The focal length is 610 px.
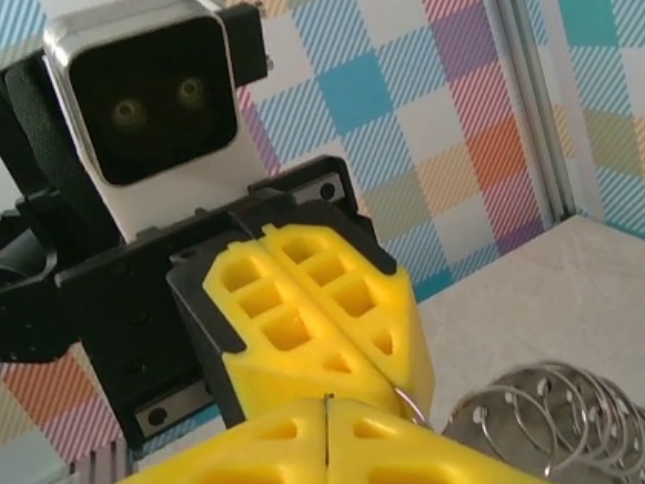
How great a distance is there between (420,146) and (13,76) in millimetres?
687

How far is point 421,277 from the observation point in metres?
0.920

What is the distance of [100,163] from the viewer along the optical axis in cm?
15.4

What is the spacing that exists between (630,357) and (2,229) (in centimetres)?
59.4

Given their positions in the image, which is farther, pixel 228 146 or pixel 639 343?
pixel 639 343

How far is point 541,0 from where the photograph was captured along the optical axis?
770mm

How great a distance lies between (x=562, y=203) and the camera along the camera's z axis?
93.4cm

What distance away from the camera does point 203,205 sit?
0.186 m

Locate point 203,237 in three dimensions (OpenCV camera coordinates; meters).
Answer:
(-0.035, -0.002, 0.177)

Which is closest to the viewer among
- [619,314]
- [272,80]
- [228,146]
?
[228,146]

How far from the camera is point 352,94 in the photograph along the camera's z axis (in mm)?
791

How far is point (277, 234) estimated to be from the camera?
164 mm

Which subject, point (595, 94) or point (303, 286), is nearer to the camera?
point (303, 286)

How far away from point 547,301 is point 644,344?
13.3 cm

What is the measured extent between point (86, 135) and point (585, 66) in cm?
75.2

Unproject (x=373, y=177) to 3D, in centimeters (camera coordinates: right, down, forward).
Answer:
(7.2, -9.1, 83.9)

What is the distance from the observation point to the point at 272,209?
17.4 cm

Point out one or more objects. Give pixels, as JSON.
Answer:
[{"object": "keyring", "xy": [572, 426]}]
